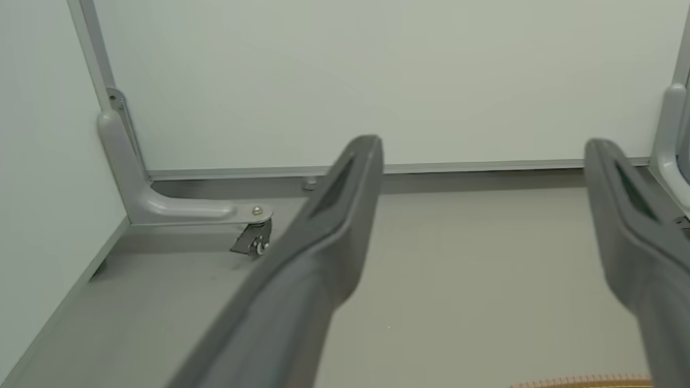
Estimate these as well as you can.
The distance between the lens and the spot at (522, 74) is 82.4 centimeters.
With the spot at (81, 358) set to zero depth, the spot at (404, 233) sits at 12.7 centimeters.
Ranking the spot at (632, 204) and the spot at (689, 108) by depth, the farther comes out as the spot at (689, 108).
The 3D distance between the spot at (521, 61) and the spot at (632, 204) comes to 80.4 centimeters.
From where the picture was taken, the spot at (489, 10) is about 76.8 centimeters away.
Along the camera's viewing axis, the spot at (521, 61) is 81.1 centimeters out.
